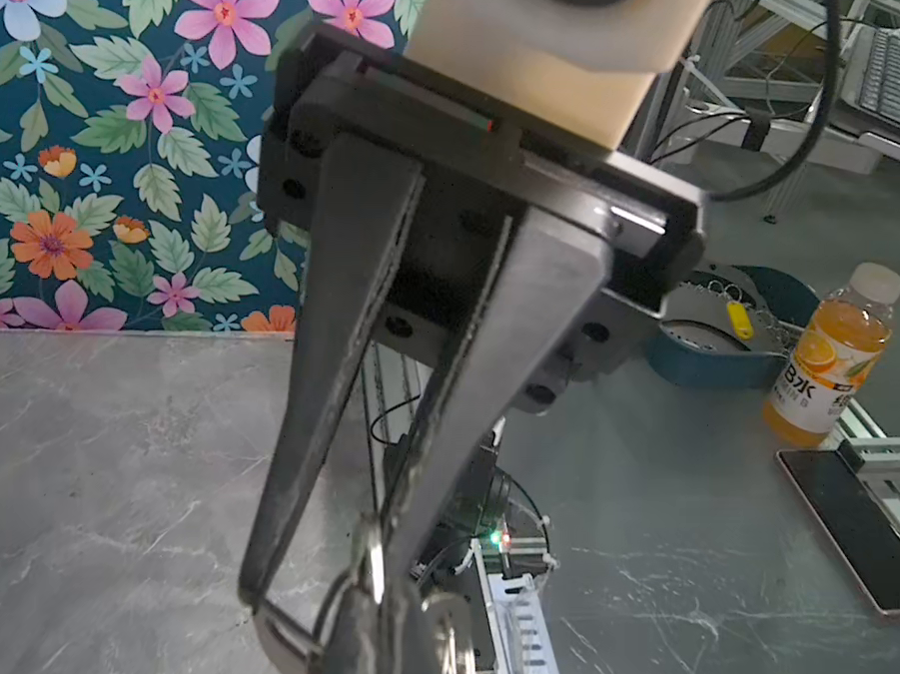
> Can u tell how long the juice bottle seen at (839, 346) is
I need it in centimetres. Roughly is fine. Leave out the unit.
20
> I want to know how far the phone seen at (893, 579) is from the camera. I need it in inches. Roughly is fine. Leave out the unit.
24
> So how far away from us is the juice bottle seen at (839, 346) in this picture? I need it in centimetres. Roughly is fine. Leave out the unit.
67
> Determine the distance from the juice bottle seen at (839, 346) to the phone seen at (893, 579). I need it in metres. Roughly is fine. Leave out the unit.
0.20
